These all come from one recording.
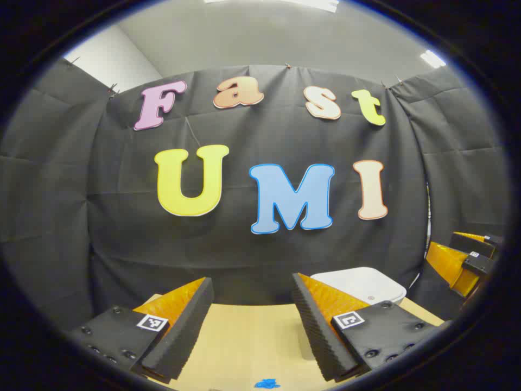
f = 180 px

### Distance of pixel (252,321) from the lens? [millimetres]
498 mm

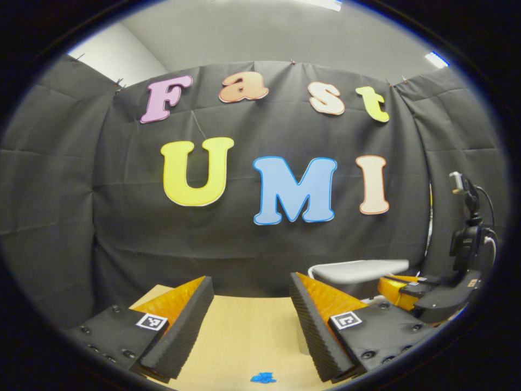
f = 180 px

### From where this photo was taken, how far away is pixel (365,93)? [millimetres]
792 mm

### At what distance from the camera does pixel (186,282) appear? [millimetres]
703 mm

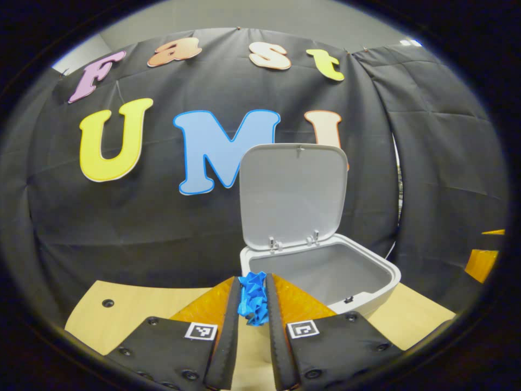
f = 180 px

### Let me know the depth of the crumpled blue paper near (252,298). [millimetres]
107 mm

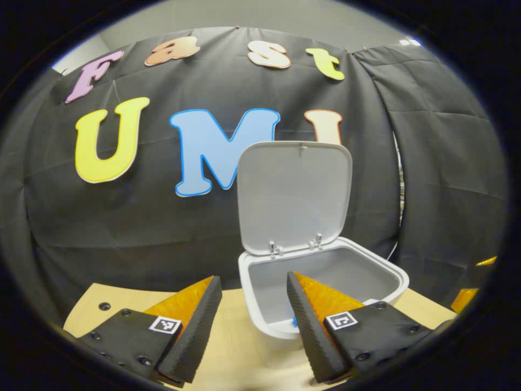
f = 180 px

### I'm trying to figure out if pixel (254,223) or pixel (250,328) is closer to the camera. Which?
Pixel (254,223)

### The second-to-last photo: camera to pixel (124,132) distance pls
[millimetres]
448 mm

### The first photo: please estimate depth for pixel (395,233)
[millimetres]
760 mm

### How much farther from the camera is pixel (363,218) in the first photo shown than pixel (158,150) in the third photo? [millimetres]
246 mm

